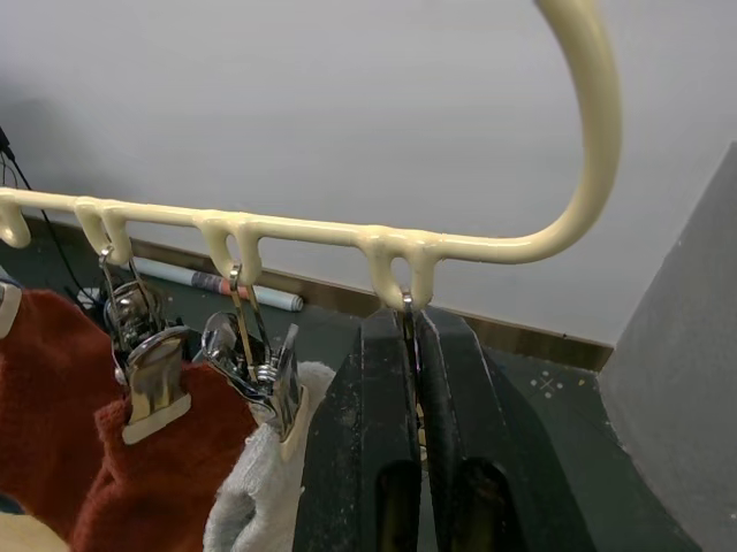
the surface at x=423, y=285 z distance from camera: 3.7 inches
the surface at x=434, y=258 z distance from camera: 3.7 inches
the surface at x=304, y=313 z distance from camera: 42.9 inches
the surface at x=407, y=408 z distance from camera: 2.6 inches
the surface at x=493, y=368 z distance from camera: 3.0 inches
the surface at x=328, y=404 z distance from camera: 2.7 inches
